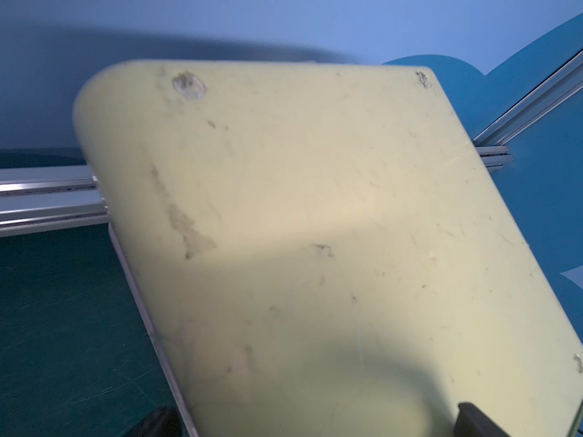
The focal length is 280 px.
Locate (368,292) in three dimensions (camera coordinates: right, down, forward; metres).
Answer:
(0.028, 0.025, 0.097)

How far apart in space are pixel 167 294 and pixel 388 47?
0.288m

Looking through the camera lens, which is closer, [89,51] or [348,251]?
[348,251]

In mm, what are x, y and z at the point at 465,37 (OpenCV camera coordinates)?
(186, -179, 293)

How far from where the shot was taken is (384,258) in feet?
0.347

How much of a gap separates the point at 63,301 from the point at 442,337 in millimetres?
308

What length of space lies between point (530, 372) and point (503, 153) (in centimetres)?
54.3

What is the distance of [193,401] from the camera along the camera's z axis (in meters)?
0.075

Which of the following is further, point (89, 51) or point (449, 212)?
point (89, 51)

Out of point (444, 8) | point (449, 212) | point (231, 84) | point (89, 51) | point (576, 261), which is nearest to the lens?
point (231, 84)

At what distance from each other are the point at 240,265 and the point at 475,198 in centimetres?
13.3

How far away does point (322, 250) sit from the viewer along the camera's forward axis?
0.097m

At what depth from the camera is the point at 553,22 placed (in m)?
0.318

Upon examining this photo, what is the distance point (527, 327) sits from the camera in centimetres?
12.7

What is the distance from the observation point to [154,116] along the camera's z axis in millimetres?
93

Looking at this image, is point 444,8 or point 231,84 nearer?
point 231,84

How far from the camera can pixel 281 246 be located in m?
0.092

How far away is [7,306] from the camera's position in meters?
0.252

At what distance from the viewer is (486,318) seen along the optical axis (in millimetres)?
117

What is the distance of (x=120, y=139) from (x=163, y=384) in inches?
9.87

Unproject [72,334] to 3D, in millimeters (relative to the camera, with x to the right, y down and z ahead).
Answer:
(-189, 96, 258)

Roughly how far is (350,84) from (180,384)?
0.130m

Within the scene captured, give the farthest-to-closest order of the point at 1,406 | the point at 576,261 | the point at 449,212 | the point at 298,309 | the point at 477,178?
1. the point at 576,261
2. the point at 1,406
3. the point at 477,178
4. the point at 449,212
5. the point at 298,309
